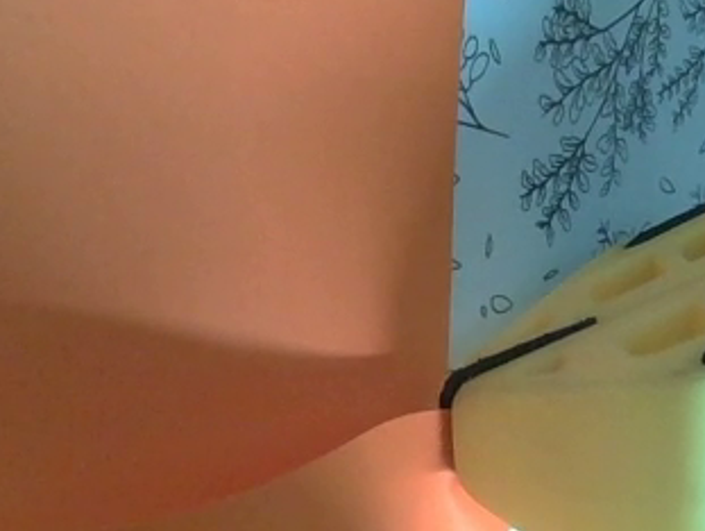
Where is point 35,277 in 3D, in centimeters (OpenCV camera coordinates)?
(-3.0, 0.1, 8.9)

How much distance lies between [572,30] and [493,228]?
0.03m

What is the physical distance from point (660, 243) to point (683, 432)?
0.04 m

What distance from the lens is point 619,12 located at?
0.481 feet

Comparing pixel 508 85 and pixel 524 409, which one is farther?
pixel 508 85

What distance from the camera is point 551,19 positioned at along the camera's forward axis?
0.14 meters

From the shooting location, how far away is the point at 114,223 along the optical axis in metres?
0.09

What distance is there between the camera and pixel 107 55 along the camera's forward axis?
0.301ft

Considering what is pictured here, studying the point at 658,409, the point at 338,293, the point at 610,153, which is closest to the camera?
the point at 658,409

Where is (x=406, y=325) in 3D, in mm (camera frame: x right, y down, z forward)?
(8, 8, 123)

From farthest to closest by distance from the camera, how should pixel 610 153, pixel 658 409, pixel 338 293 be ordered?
pixel 610 153 > pixel 338 293 > pixel 658 409

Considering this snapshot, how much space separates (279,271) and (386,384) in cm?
2.4

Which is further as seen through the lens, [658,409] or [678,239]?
[678,239]

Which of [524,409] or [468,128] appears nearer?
[524,409]

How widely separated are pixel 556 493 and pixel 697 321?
26 mm

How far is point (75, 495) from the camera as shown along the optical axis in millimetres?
93

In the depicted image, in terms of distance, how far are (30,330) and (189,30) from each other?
3.5 cm

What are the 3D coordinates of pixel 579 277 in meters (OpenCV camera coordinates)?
(0.033, 0.002, 0.126)

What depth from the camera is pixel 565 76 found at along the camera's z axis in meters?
0.14

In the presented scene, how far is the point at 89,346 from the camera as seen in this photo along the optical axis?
0.09 meters

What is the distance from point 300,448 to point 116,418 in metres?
0.03

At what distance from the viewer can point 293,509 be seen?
11.2 centimetres

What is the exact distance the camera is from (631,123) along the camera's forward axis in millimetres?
153
